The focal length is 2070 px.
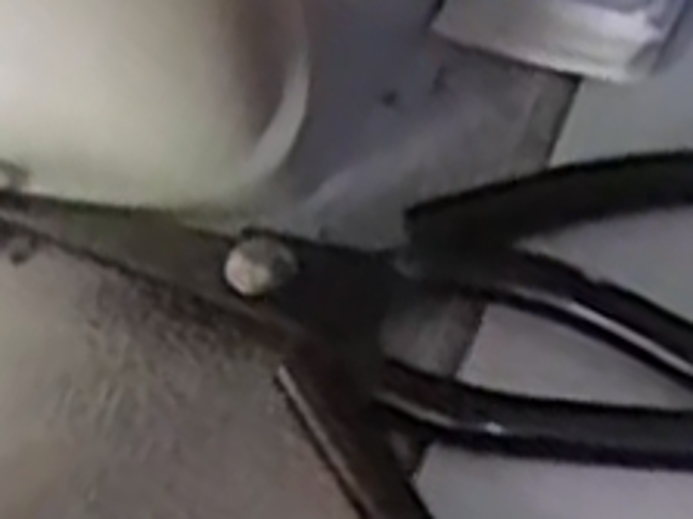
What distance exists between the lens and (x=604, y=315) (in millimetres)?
340

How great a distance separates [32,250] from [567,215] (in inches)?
3.70

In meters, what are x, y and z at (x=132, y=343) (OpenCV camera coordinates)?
(-0.036, 0.014, 0.357)

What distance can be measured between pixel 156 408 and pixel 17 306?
36mm

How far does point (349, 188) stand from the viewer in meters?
0.379

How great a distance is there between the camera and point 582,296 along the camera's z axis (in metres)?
0.343

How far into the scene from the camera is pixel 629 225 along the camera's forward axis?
1.164ft

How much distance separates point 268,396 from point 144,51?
6.0 cm

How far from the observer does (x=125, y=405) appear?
0.347 meters

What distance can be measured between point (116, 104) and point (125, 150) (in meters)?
0.011

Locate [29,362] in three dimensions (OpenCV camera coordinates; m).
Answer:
(-0.053, 0.017, 0.354)

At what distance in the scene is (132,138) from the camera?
355mm

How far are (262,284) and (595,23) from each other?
0.085m

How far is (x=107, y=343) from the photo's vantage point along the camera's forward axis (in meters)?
0.357

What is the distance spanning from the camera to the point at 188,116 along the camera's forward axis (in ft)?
1.150

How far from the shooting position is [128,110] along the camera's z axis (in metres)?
0.350

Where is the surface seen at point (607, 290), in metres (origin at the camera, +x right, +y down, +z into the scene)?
(0.043, 0.005, 0.343)

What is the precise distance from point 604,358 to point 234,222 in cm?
7.2
